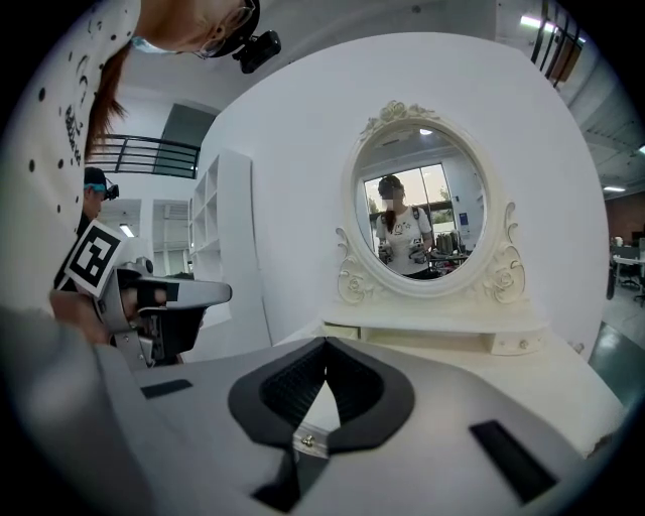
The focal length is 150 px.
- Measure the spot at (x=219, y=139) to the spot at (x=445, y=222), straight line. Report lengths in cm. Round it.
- 261 cm
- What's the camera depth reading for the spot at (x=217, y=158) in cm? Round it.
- 82 cm
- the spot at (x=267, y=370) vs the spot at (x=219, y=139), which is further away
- the spot at (x=219, y=139)
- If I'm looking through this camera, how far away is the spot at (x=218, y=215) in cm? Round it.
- 80 cm
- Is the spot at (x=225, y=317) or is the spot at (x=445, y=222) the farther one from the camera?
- the spot at (x=225, y=317)
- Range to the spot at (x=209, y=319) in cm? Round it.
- 80 cm
